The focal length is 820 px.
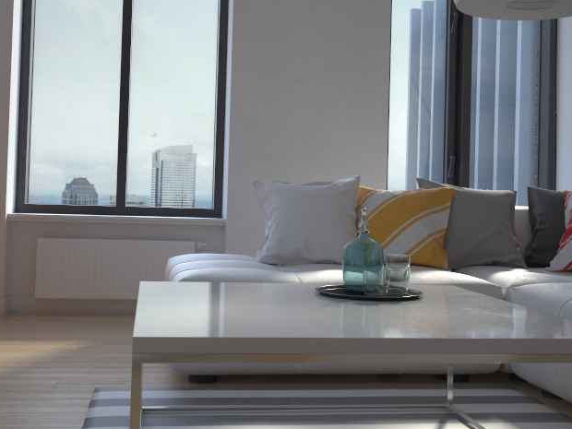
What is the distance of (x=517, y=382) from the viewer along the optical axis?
3.45m

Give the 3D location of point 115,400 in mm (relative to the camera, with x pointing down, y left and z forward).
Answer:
(649, 594, 2879)

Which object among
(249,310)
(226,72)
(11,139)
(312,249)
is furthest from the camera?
(226,72)

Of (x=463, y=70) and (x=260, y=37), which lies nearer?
(x=260, y=37)

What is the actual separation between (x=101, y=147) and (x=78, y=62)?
57 centimetres

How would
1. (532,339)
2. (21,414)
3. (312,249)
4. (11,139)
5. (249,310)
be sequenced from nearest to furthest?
(532,339) → (249,310) → (21,414) → (312,249) → (11,139)

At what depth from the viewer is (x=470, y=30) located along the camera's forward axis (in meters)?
5.57

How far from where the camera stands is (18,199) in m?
5.11

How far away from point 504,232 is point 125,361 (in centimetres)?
191

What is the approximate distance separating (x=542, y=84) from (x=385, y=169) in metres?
1.48

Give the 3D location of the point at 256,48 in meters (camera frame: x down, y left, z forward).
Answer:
(-1.02, 0.18, 5.00)

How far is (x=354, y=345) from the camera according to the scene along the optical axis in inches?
68.0

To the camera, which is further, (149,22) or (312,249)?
(149,22)

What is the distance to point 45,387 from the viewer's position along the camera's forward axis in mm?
3099

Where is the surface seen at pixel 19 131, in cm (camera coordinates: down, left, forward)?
(-52, 168, 510)

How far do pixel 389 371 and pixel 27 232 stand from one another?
103 inches

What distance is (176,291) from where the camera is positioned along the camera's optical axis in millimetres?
2450

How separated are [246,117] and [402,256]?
2.56m

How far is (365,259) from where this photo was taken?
8.37ft

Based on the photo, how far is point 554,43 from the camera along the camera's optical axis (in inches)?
180

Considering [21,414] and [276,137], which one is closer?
[21,414]

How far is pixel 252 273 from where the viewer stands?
3.30 metres

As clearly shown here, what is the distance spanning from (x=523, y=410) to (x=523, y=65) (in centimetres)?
343
